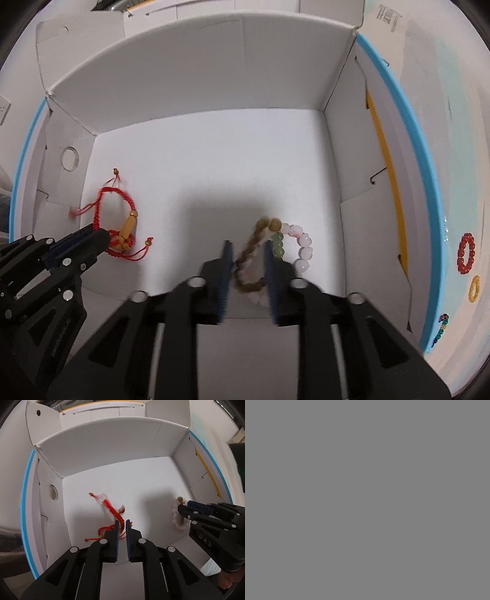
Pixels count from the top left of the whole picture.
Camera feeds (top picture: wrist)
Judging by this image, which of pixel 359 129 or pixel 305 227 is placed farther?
pixel 305 227

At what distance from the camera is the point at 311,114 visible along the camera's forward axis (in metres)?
0.195

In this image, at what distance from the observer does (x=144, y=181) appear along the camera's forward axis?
0.185 meters

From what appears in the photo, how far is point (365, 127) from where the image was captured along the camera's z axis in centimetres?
11.7

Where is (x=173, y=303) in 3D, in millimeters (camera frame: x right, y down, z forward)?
(-30, 40, 62)

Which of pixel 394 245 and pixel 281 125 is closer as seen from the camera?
pixel 394 245

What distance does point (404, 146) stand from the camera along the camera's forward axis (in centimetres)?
7.7

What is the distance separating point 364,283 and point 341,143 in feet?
0.425

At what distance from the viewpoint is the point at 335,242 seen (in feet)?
0.541

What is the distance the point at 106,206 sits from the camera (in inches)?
7.11

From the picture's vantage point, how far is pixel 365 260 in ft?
0.411

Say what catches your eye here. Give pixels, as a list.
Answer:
- slippery bead bracelet [294, 243]

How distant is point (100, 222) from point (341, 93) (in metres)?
0.301

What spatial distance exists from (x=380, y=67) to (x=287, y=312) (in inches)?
5.96

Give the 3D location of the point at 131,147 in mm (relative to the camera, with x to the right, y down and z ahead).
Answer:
(-147, -66, 195)

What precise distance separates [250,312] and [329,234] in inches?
4.14

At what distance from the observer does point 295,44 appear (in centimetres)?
11.3

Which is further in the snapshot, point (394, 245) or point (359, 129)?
point (359, 129)
